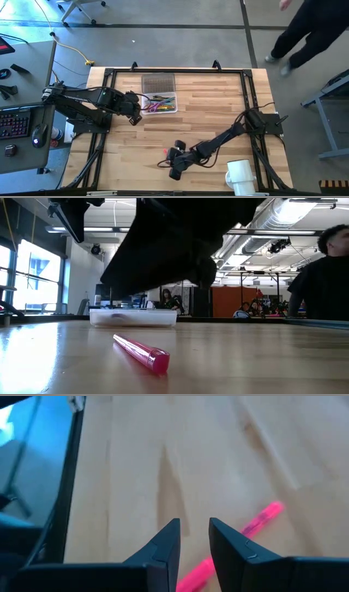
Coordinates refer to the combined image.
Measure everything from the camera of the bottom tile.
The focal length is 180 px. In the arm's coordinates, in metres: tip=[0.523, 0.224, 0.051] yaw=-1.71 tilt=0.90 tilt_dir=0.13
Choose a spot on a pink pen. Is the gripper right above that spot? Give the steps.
Pink pen: at (260, 521)
Where the gripper would land: (208, 542)
Gap right in the image ~ 0.045 m
Gap up in the image ~ 0.013 m
Image right, in the arm's axes = (cos(yaw), sin(yaw)) = (cos(-1.71), sin(-1.71)) = (-0.139, -0.990)
Image up, in the arm's axes = (-sin(yaw), cos(yaw)) = (0.990, -0.139)
Move = gap right * image right + gap up * image up = 0.045 * (-0.139, -0.990) + 0.013 * (0.990, -0.139) = (0.007, -0.046) m
Target = tip + move = (0.523, 0.224) + (0.007, -0.046) = (0.530, 0.178) m
Length of the move = sqrt(0.007**2 + (-0.046)**2) = 0.047 m
Lined up (within 0.02 m)? 0.047 >= 0.02, so no
